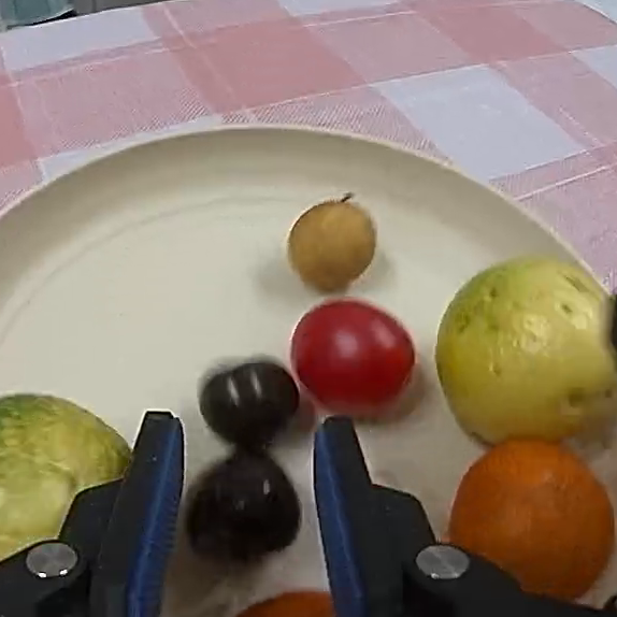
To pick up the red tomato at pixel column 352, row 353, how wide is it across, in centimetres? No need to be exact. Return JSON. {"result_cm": 3}
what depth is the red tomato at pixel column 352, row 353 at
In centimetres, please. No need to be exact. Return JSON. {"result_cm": 15}
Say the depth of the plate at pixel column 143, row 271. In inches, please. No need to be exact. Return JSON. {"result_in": 8}
